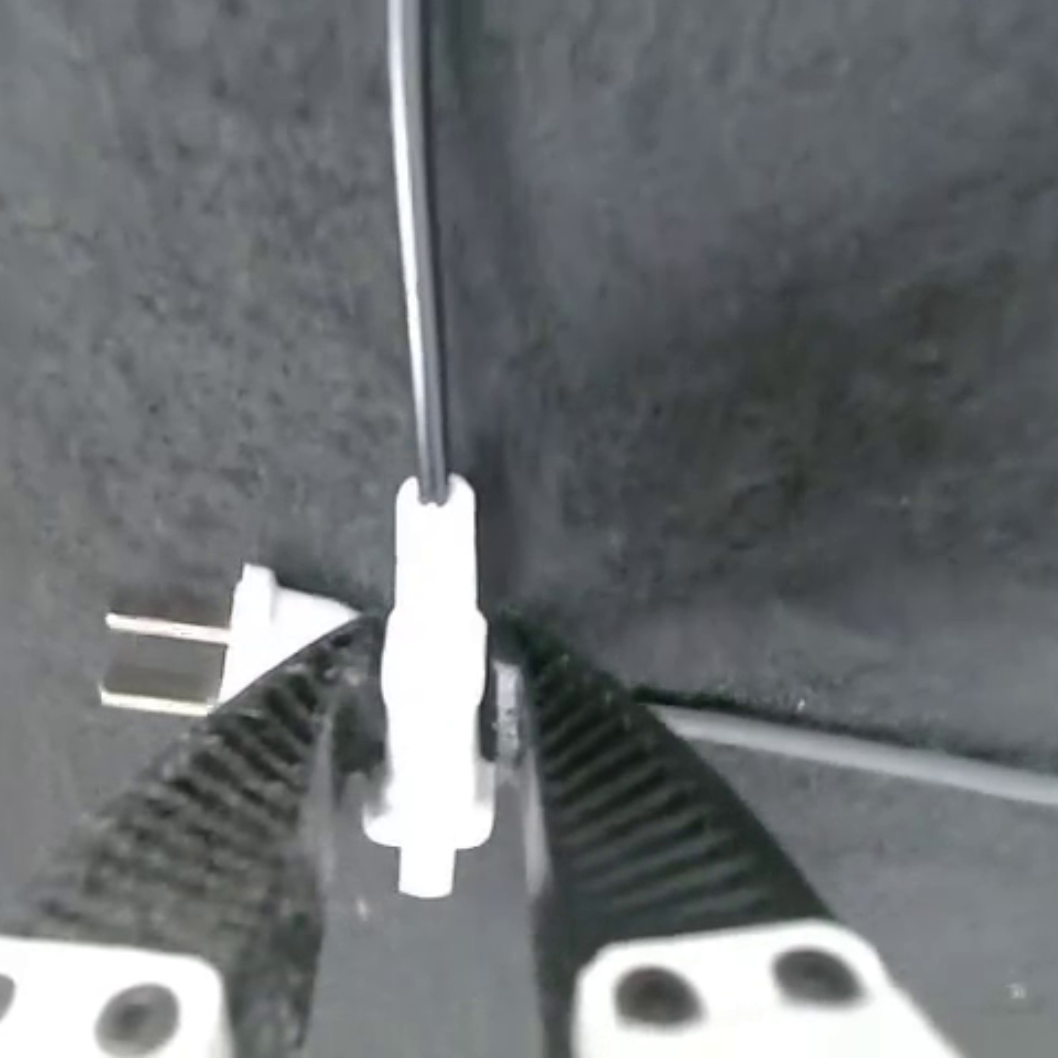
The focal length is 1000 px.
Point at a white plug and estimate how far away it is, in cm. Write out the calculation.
Pixel: (433, 810)
Endpoints: (382, 687), (483, 687)
Size in the image = 483 − 382 = 101 px
True size ≈ 1.2 cm
Distance = focal length × true size / size in the image = 1000 × 1.2 / 101 = 11.9 cm
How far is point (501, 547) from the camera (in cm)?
12.0
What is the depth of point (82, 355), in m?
0.105
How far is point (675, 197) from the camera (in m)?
0.091
